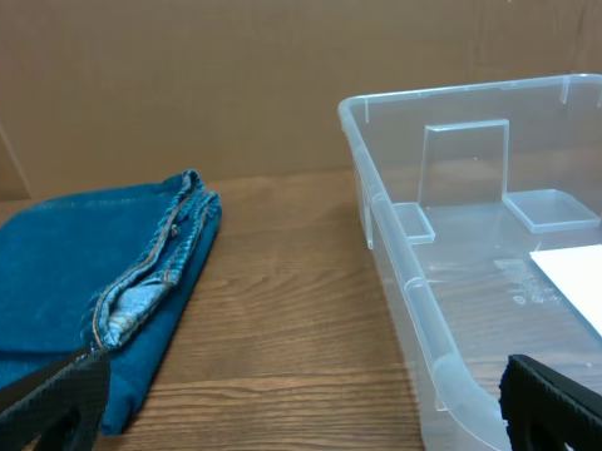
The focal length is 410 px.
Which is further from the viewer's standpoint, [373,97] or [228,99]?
[228,99]

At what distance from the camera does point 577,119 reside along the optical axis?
434mm

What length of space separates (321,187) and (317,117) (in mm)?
105

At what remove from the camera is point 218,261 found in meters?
0.439

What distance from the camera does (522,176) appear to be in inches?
18.56

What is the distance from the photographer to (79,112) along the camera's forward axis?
1.925 ft

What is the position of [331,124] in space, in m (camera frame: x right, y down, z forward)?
(0.045, -0.147, 0.595)

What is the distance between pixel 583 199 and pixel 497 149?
0.358 feet

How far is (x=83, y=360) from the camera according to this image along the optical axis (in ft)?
0.280

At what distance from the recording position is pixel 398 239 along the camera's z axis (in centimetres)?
19.3

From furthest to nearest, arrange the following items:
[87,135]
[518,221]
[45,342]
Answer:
[87,135], [518,221], [45,342]

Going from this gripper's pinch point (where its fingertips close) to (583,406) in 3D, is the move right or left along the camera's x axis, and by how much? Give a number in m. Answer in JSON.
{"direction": "right", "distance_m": 0.048}

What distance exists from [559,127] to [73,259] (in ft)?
1.744

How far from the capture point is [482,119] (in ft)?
1.450

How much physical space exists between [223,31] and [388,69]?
0.743 ft

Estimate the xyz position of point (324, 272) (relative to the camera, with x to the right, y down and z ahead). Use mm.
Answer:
(23, 46, 400)

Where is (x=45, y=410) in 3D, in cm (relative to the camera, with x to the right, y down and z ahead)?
(-4.6, 3.3, 7.3)

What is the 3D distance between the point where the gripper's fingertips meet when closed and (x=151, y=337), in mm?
240

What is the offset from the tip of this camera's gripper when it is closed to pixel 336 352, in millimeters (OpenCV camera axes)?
(28, 63, 216)

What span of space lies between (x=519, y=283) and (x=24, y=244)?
498 mm

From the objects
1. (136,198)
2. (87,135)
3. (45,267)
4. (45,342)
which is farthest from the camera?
(87,135)

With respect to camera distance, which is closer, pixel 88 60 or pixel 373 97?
pixel 373 97

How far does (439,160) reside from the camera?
459mm

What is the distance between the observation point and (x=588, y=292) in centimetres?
33.2

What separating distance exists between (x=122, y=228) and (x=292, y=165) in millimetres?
280

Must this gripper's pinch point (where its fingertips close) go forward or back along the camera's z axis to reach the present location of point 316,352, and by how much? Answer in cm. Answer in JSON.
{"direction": "forward", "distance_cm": 21.8}

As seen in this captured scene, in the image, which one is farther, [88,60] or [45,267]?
[88,60]
